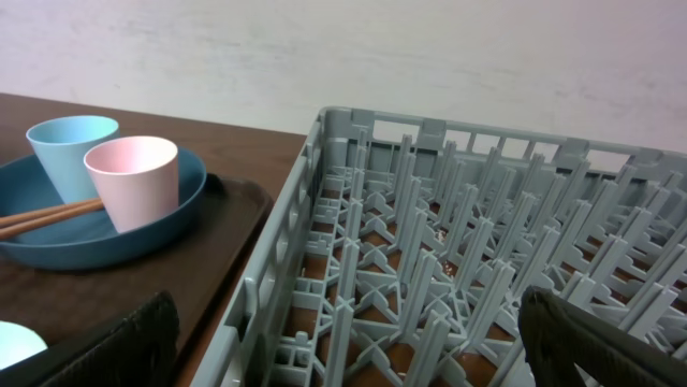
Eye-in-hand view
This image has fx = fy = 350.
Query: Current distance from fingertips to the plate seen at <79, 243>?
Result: The fingertips are 26.4 cm from the plate seen at <79, 243>.
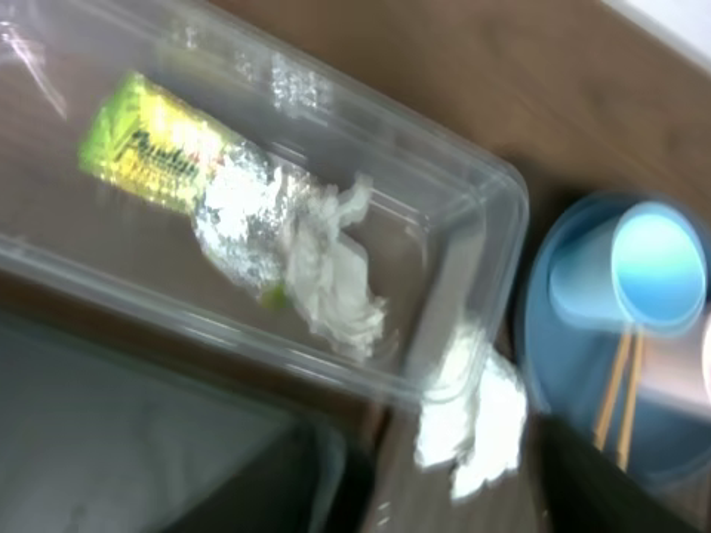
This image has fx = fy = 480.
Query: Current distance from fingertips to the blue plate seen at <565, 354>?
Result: The fingertips are 29.0 cm from the blue plate seen at <565, 354>.
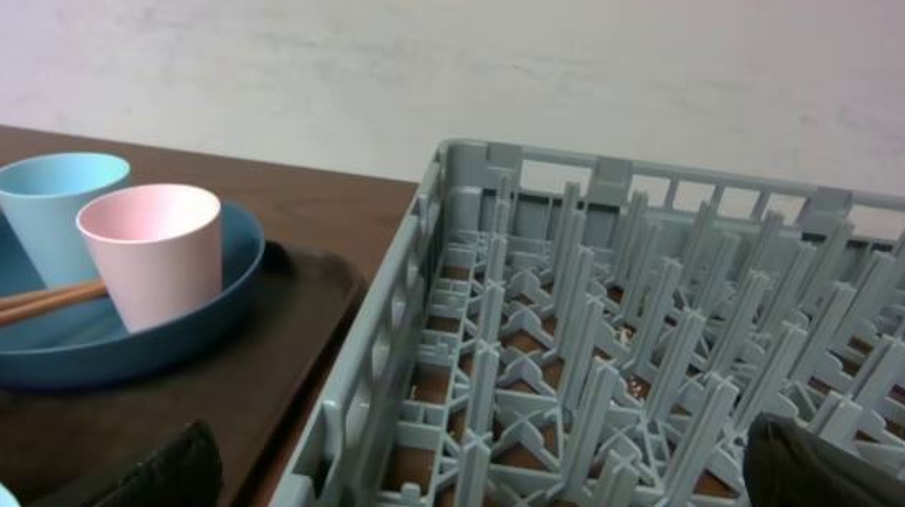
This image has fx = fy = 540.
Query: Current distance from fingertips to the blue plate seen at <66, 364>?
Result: The fingertips are 27.7 cm from the blue plate seen at <66, 364>.
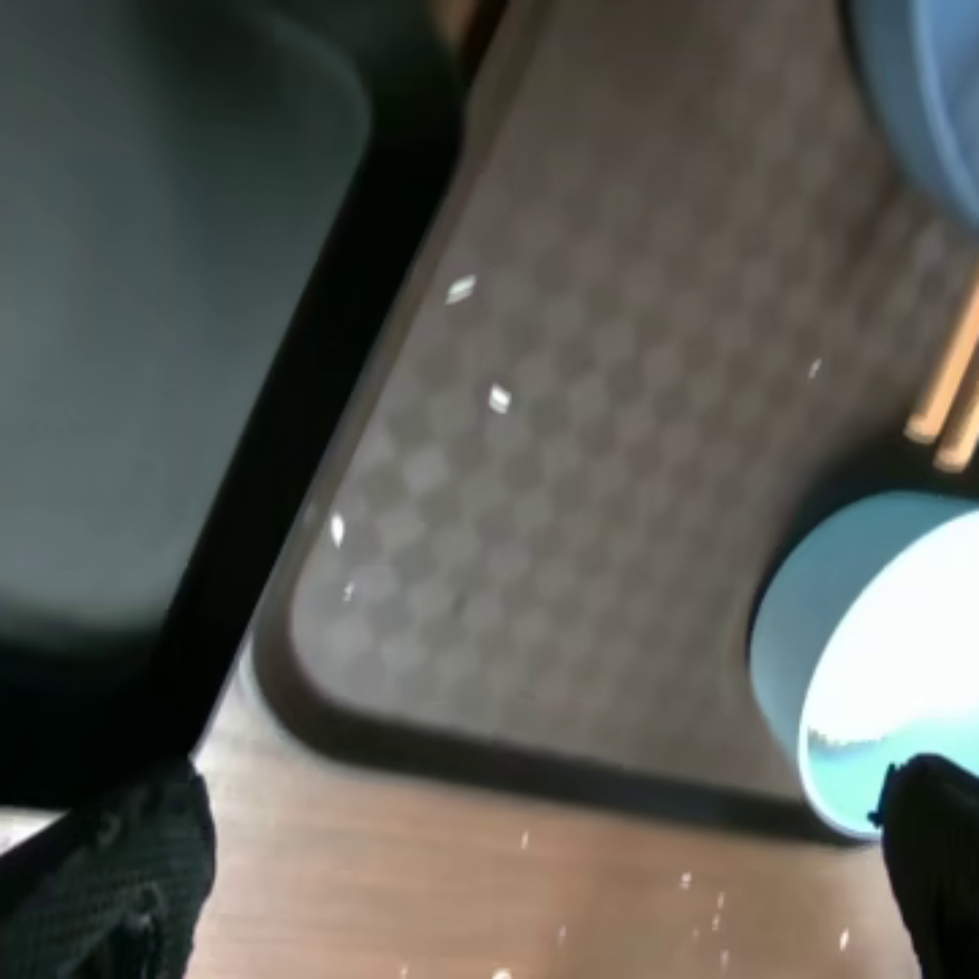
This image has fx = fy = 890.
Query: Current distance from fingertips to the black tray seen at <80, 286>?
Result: The fingertips are 16.1 cm from the black tray seen at <80, 286>.
